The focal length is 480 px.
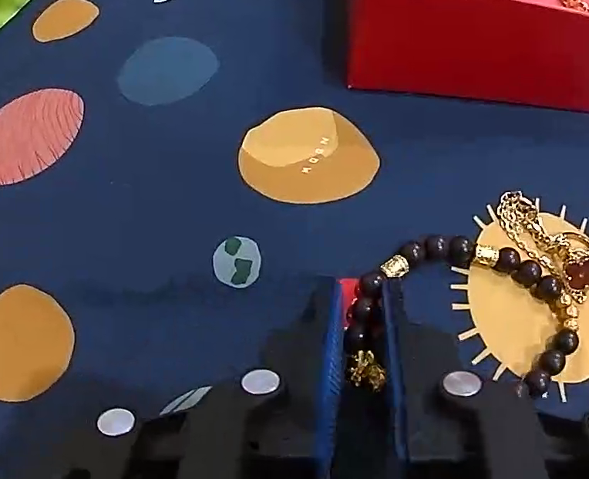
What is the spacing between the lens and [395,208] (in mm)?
147

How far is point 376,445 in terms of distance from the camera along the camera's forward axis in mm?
111

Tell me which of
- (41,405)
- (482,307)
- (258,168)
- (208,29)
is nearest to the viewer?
(41,405)

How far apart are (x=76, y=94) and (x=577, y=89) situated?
0.666ft

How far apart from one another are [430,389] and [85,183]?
0.405 feet

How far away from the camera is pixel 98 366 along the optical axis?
117 mm

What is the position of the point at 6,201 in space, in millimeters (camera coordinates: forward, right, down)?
(142, -100, -9)

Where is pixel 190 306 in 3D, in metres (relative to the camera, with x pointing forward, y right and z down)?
(0.128, -0.029, 0.019)

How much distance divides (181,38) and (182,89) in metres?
0.034

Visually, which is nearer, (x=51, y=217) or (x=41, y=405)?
(x=41, y=405)

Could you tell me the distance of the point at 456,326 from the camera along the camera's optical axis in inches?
5.03

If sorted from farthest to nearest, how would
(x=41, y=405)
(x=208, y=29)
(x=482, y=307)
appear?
(x=208, y=29)
(x=482, y=307)
(x=41, y=405)

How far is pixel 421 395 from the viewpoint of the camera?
0.254 feet

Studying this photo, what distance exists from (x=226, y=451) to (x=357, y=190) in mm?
100

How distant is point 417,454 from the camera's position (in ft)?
0.217

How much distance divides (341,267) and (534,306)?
6.0 centimetres

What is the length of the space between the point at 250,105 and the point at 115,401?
111 millimetres

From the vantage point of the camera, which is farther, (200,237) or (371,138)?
(371,138)

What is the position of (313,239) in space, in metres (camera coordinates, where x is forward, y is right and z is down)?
(0.140, 0.006, 0.000)

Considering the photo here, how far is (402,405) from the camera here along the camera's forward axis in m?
0.076

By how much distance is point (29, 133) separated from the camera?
158mm

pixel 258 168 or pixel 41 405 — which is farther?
pixel 258 168

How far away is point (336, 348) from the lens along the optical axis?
101 millimetres
